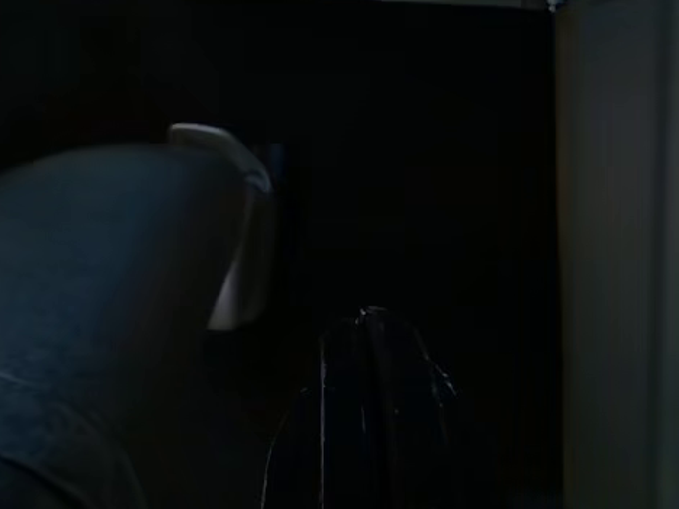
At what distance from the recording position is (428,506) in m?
0.067

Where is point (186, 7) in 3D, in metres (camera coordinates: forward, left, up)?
(0.597, 0.161, 0.260)

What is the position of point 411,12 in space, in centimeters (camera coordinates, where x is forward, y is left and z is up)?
(59.8, -7.4, 25.1)

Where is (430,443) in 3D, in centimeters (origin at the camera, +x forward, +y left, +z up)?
(7.3, -1.1, -2.3)

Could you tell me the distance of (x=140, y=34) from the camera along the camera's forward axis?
23.64 inches

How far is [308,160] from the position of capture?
0.609 m

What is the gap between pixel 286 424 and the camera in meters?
0.077

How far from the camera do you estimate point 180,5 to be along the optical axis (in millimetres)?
597

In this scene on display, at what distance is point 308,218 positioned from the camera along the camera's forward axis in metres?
0.613

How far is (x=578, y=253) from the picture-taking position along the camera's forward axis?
2.010 feet

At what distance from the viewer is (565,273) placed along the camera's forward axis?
623 millimetres

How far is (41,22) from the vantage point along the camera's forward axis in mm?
598
